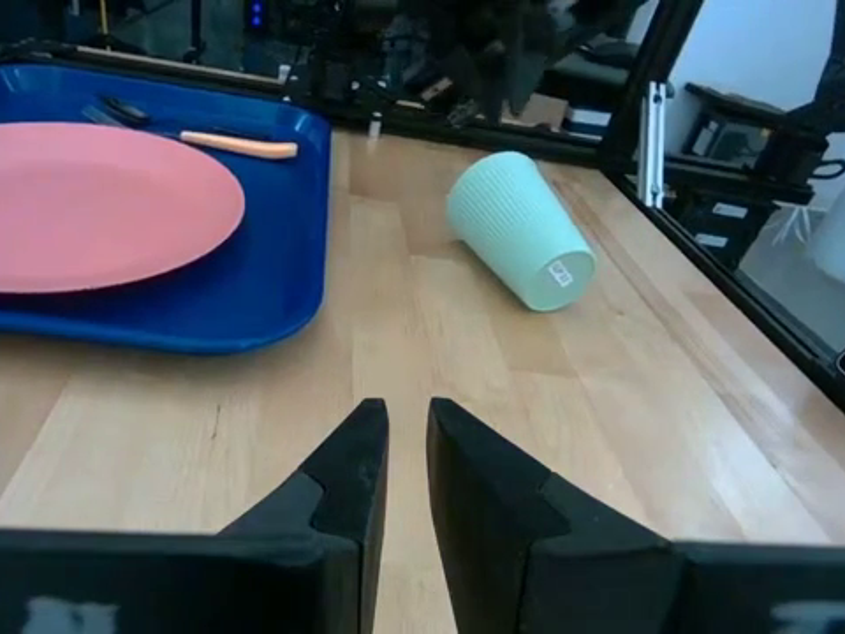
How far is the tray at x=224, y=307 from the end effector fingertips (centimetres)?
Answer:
26.6cm
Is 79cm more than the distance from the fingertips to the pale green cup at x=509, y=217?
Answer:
yes
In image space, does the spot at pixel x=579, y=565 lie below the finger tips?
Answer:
yes
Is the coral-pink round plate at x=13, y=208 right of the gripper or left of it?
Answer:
left
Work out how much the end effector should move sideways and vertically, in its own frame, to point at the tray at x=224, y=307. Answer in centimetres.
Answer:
left 9.1cm and down 5.8cm
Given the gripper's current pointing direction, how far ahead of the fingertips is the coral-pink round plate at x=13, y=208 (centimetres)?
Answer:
30.7cm
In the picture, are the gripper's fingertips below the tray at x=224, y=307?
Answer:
yes
